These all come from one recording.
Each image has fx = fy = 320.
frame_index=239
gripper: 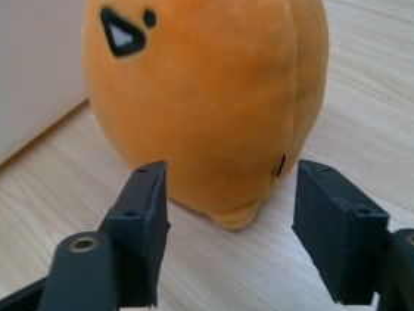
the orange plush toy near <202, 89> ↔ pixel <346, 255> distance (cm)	7
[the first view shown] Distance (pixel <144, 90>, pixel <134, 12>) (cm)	3
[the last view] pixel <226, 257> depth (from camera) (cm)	17
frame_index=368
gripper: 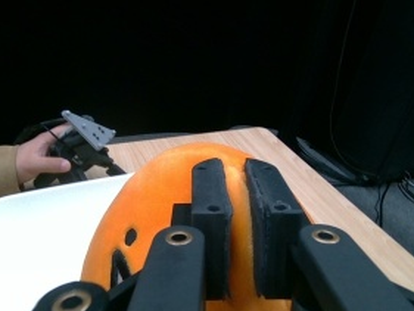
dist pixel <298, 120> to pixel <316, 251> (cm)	196
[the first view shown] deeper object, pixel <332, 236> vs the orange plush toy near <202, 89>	orange plush toy near <202, 89>
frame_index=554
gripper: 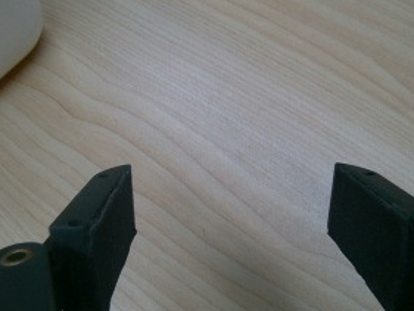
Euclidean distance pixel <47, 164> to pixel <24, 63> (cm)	7
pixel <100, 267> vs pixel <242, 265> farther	pixel <242, 265>
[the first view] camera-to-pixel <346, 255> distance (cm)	7
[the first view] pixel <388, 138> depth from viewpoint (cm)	22
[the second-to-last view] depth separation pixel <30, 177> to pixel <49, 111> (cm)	94
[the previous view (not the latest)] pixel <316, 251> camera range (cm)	6
